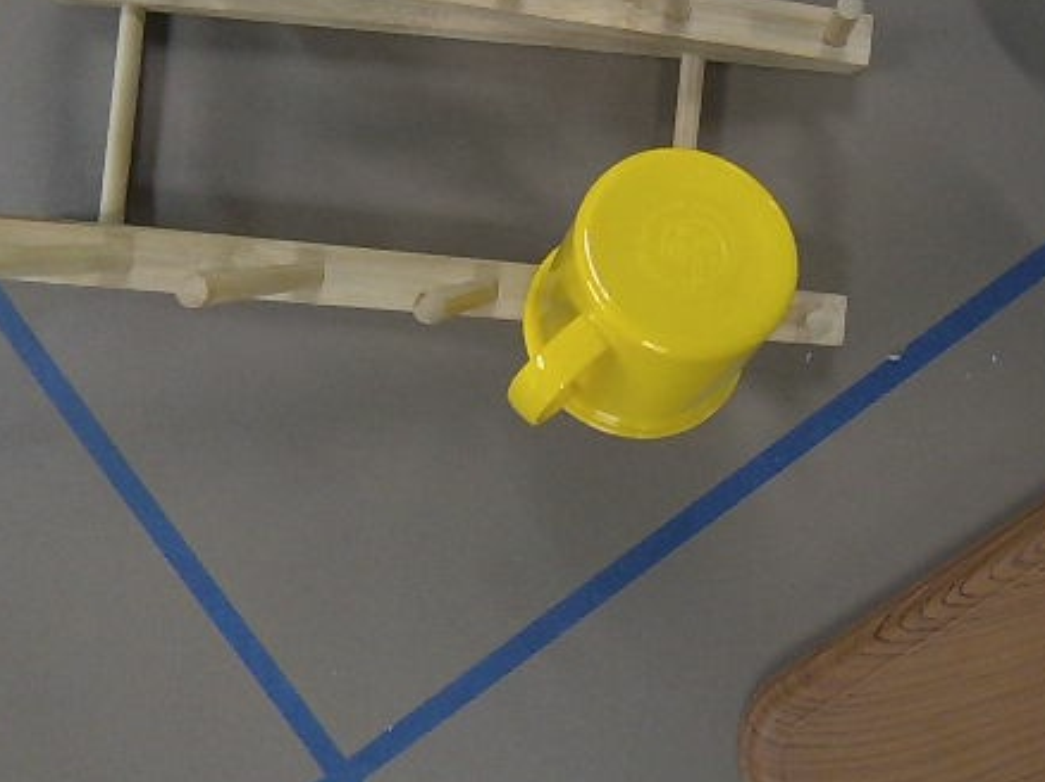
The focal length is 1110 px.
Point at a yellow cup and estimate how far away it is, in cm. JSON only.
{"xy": [666, 284], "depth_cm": 30.6}
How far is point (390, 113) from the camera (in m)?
0.424
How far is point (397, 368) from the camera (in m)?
0.424
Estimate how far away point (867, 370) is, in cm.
41.4
